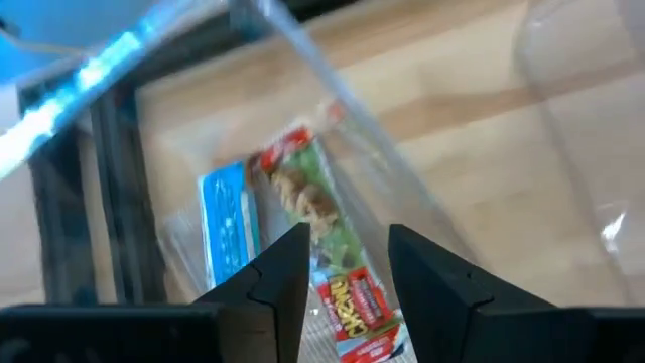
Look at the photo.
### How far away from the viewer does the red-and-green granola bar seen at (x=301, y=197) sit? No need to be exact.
about 0.20 meters

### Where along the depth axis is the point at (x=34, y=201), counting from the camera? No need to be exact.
about 0.23 meters

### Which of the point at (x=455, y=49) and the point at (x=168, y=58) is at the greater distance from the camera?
the point at (x=168, y=58)

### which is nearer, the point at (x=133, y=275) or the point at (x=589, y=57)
the point at (x=589, y=57)

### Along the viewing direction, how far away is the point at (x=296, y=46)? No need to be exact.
about 0.22 meters

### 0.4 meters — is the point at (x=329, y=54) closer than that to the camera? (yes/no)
yes

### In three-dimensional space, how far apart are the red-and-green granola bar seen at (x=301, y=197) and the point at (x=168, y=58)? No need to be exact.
about 0.14 meters

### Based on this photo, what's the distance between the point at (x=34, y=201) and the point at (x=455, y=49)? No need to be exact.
about 0.31 meters

